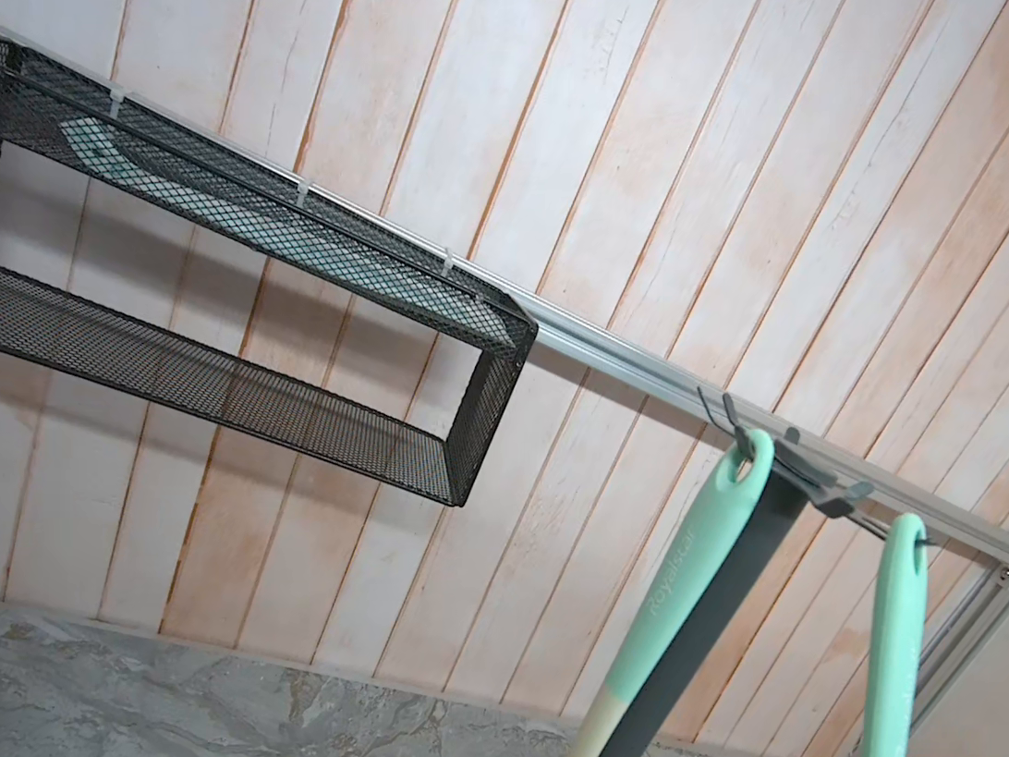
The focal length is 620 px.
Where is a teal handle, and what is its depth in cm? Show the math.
Pixel: (720, 510)
Edge pixels: (618, 698), (763, 432)
Apparent size = √((763 - 618)² + (698 - 432)²) = 303 px
Physical size ≈ 10.8 cm
Depth = focal length · physical size / apparent size = 620 · 10.8 / 303 = 22.1 cm
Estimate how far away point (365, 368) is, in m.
0.522
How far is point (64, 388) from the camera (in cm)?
47.0
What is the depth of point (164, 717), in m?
0.476
